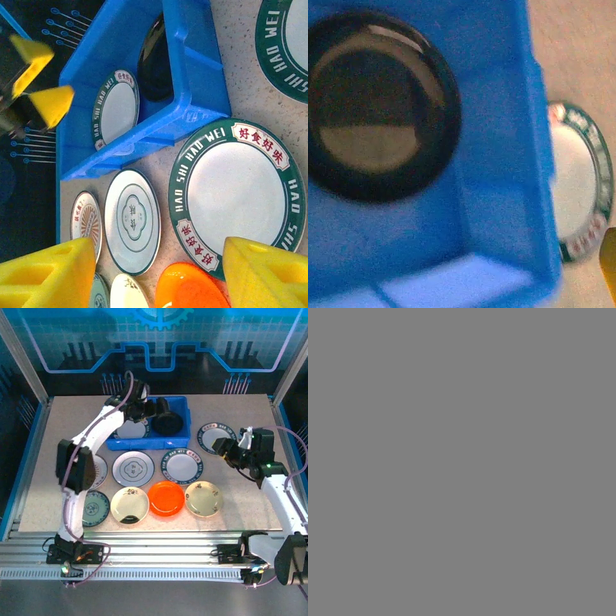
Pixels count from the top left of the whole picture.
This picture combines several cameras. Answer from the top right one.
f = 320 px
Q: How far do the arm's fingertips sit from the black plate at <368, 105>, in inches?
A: About 6.8 inches.
